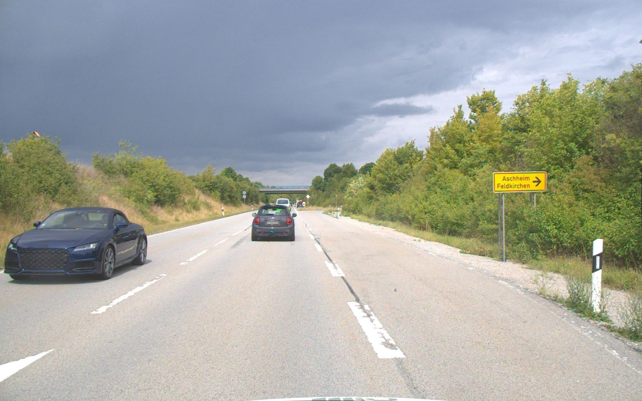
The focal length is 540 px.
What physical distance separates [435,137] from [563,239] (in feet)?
98.8

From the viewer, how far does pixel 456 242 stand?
23.7 metres

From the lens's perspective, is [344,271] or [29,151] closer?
[344,271]

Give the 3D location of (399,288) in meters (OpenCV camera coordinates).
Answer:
(1.33, 1.58, 9.78)

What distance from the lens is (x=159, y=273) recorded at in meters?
11.9

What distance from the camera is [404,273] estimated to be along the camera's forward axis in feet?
38.9

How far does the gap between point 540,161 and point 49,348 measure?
1889cm

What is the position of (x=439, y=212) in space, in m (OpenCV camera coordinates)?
(6.16, 0.76, 29.28)

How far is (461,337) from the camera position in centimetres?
637

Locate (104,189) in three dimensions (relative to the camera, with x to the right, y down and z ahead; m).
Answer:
(-16.00, -0.55, 38.94)

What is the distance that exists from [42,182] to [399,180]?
34146mm

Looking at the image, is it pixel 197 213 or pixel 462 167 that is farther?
pixel 197 213

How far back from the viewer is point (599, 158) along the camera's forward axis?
20.1 m

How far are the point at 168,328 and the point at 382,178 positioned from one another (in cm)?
5076

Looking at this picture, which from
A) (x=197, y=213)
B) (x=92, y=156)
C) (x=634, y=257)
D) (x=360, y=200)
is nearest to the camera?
(x=634, y=257)

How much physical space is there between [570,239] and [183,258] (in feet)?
37.4

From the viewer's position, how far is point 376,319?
23.7 feet

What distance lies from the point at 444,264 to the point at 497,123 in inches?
854

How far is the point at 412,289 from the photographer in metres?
9.72

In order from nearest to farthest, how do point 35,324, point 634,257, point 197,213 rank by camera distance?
1. point 35,324
2. point 634,257
3. point 197,213

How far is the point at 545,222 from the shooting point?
16254 mm

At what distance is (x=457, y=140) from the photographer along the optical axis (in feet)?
122

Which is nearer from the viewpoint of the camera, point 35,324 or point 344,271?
point 35,324
